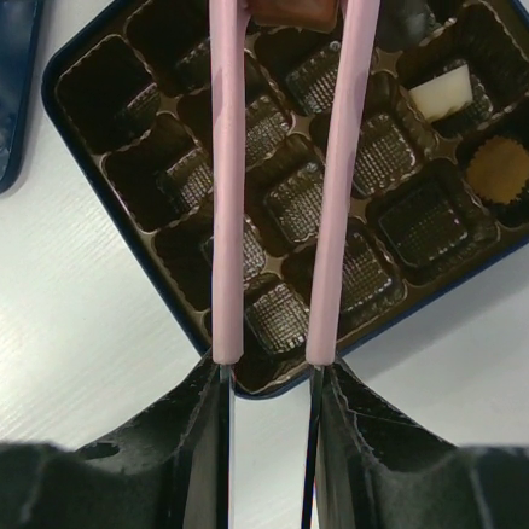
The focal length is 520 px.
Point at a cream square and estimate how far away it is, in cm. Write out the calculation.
Location: (441, 93)
Edges: (417, 107), (469, 83)
Apparent size = √((469 − 417)² + (107 − 83)²) = 57 px
Physical size ≈ 2.5 cm
Distance = focal length × physical size / apparent size = 520 × 2.5 / 57 = 22.8 cm
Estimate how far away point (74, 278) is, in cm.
30.5
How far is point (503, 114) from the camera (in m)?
0.214
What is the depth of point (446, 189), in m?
0.244
